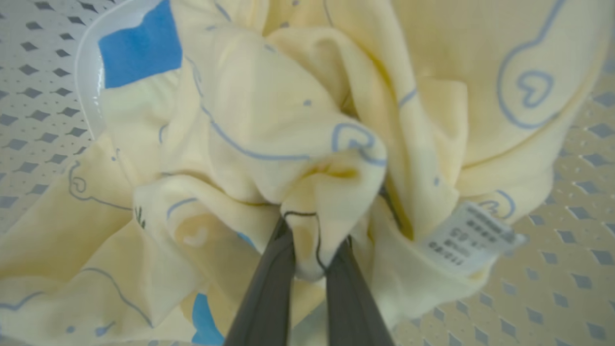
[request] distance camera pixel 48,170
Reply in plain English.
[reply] Relative to the camera, pixel 48,170 sits at a depth of 4.9 inches.
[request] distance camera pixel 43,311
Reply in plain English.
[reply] Relative to the camera, pixel 43,311 sits at a depth of 4.2 inches.
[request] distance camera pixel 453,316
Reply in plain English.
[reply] Relative to the camera, pixel 453,316 sits at a depth of 5.1 inches.
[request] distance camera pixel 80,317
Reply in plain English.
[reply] Relative to the camera, pixel 80,317 sits at a depth of 4.6 inches.
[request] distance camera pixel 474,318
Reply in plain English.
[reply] Relative to the camera, pixel 474,318 sits at a depth of 4.9 inches.
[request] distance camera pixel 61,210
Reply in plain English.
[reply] Relative to the camera, pixel 61,210 sits at a depth of 4.8 inches.
